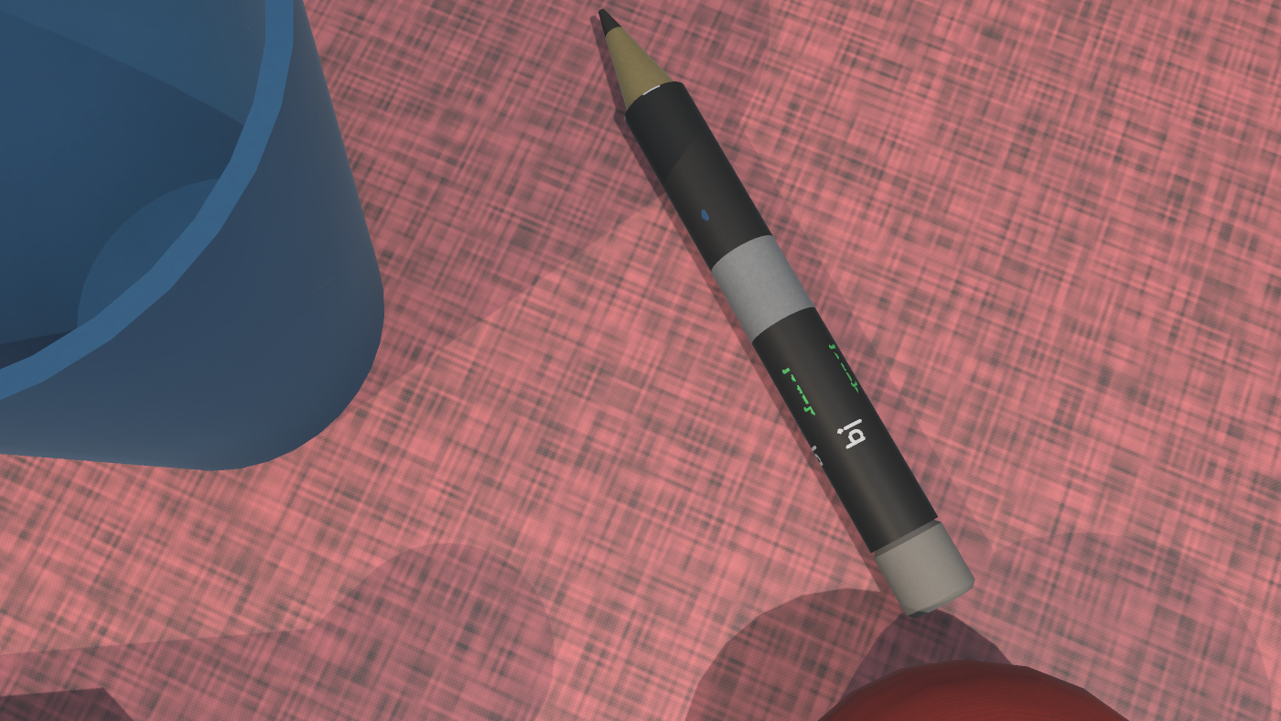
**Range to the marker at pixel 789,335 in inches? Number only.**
7.8

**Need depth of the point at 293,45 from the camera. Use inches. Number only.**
4.6

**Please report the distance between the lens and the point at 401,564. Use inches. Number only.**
7.9

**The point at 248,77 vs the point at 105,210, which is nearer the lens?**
point at 248,77

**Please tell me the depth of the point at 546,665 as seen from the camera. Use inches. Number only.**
7.7

